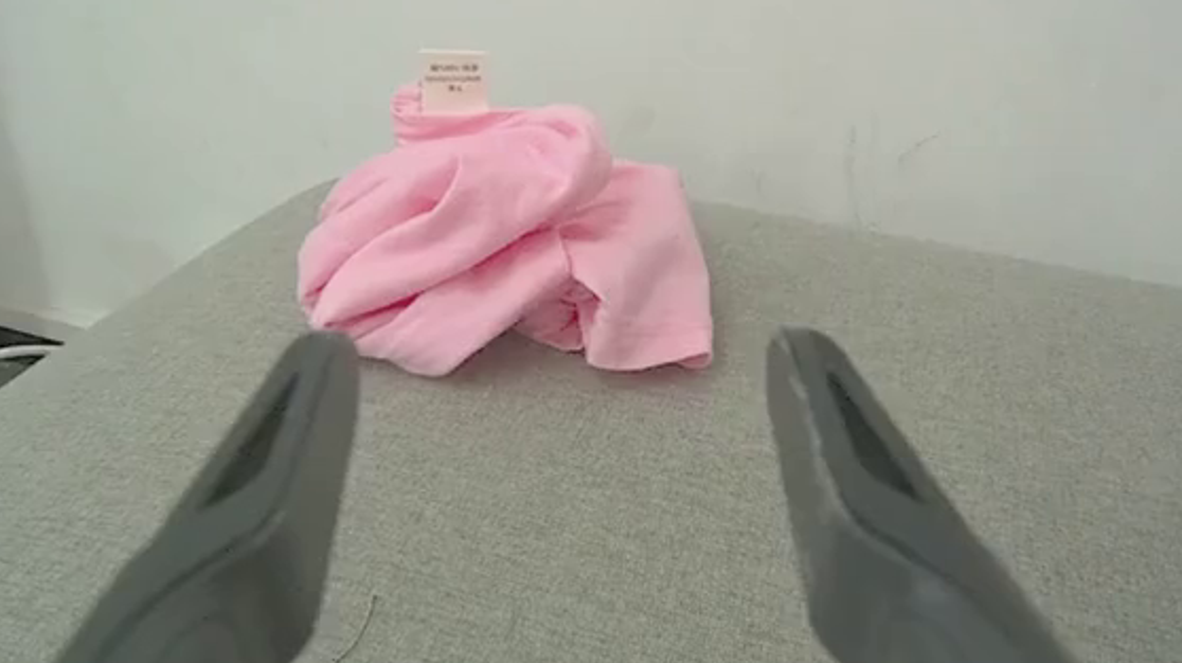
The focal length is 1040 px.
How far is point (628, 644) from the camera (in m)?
0.274
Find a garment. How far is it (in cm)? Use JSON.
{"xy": [488, 234], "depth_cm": 36.4}
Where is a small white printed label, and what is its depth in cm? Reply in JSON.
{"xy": [450, 70], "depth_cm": 41.6}
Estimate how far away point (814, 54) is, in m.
0.651
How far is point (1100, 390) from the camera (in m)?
0.376
